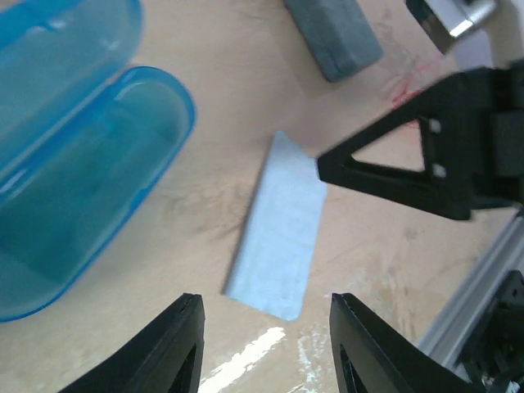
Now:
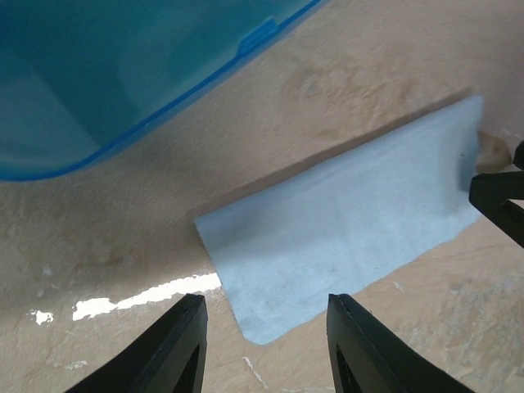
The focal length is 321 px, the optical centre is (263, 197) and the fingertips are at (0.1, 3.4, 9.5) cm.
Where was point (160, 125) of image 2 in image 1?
[97, 260]
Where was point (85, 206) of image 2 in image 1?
[59, 328]
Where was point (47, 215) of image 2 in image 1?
[33, 343]
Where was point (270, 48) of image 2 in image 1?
[148, 196]
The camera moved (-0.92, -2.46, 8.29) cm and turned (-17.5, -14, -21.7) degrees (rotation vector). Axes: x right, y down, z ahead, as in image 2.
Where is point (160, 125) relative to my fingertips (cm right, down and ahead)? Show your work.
In image 1: (97, 260)
Lens distortion: small, but the shift is too small to rely on once the turn is undone
Depth ≈ 10.8 cm
Right of the camera = (x − centre x) × depth ÷ focal length = (160 − 263) × 10.8 ÷ 321 = -3.5 cm
Down from the camera = (y − centre y) × depth ÷ focal length = (125 − 197) × 10.8 ÷ 321 = -2.4 cm
Offset = (right, down, depth) − fingertips = (-3.5, -2.4, 10.8) − (0.1, 3.4, 9.5) = (-3.6, -5.8, 1.3) cm
Would the fingertips close on that exact spot? no
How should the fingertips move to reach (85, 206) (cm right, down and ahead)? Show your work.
In image 1: (59, 328)
Lens distortion: small
With the camera's turn undone = (59, 328) rotated by (17.5, 14, 21.7) degrees = (149, 160)
Disparity in x = 149 − 85 = 64 px
Pixels from centre = 149 − 263 = -114 px
Depth = (focal length × move right − pixels from centre × move ahead) ÷ disparity = (321 × (-0.92) − (-114) × 8.29) ÷ 64 = (-295.32 − (-945.06)) ÷ 64 = 649.74 ÷ 64 = 10.2 cm
Right of the camera = (x − centre x) × depth ÷ focal length = (85 − 263) × 10.2 ÷ 321 = -5.7 cm
Down from the camera = (y − centre y) × depth ÷ focal length = (206 − 197) × 10.2 ÷ 321 = 0.3 cm
Offset = (right, down, depth) − fingertips = (-5.7, 0.3, 10.2) − (0.1, 3.4, 9.5) = (-5.8, -3.1, 0.7) cm
Would the fingertips close on that exact spot? no
